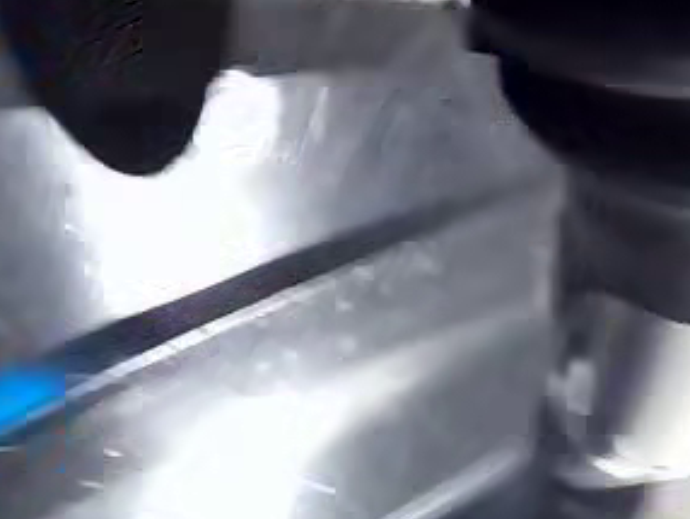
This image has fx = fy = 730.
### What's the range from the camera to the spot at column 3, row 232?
0.127 metres from the camera.

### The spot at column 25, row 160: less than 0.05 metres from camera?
No.

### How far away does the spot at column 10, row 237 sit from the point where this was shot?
Estimated at 0.128 metres.

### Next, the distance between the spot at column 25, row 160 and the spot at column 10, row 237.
0.014 metres

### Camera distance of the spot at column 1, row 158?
I'd say 0.124 metres.

